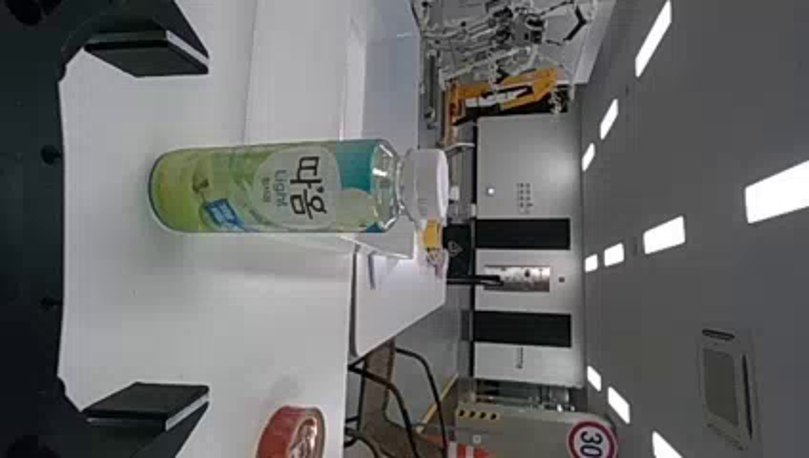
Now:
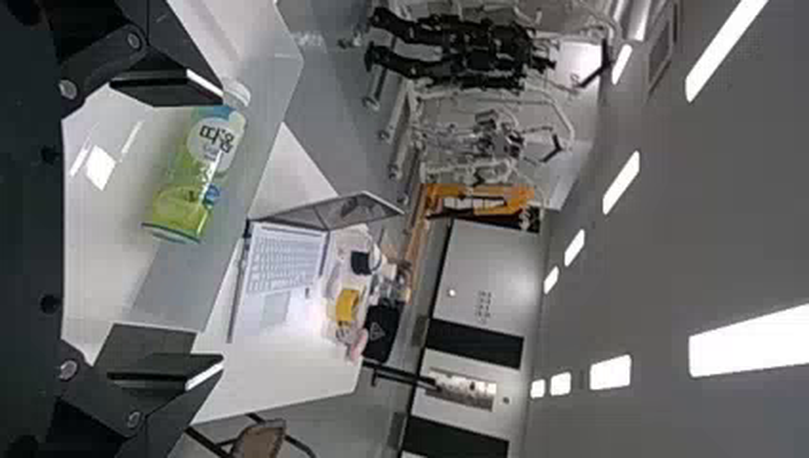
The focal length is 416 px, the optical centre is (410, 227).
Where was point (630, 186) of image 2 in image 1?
[663, 38]
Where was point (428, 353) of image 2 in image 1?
[479, 253]
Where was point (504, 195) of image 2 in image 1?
[529, 82]
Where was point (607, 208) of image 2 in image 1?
[640, 70]
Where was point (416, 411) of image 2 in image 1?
[480, 306]
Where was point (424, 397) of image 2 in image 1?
[485, 293]
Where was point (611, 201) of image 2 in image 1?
[644, 61]
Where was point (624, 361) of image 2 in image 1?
[677, 222]
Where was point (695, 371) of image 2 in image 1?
[752, 217]
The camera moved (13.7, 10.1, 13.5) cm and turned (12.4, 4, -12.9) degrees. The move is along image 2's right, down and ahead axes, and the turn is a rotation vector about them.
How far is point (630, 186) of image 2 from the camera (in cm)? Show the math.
Same point in image 1: (663, 38)
Lens distortion: small
With the camera's turn undone = (663, 38) rotated by (-12.4, -4, 12.9) degrees = (635, 194)
Shift in y = 194 - 186 = 8 px, too small to triangulate
Estimated depth ~ 501.4 cm
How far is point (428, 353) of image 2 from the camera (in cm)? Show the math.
Same point in image 1: (479, 253)
Lens distortion: small
With the camera's turn undone = (479, 253) rotated by (-12.4, -4, 12.9) degrees = (434, 357)
Shift in x = 434 - 428 = 6 px, too small to triangulate
Estimated depth ~ 814.5 cm
